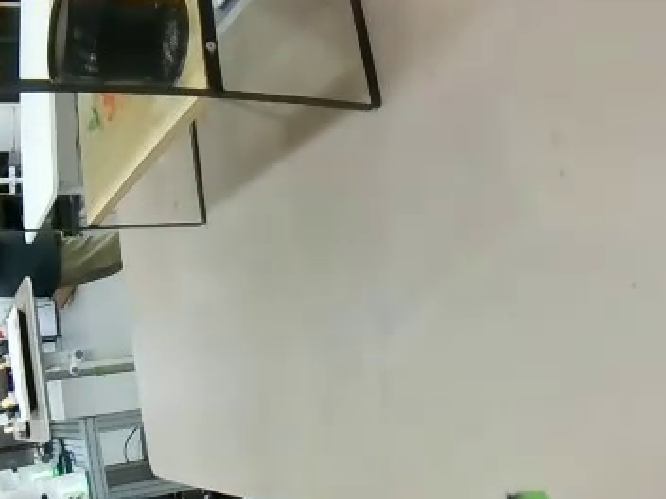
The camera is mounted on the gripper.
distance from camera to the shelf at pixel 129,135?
Its depth is about 0.655 m.
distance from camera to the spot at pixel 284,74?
Its depth is about 0.720 m.
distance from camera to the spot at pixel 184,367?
Its depth is about 1.004 m.
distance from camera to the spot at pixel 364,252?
Its depth is about 0.619 m.
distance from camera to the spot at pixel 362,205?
Its depth is about 0.617 m.
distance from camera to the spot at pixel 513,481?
Its depth is about 0.470 m.
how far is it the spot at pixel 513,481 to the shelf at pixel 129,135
The distance is about 0.478 m.
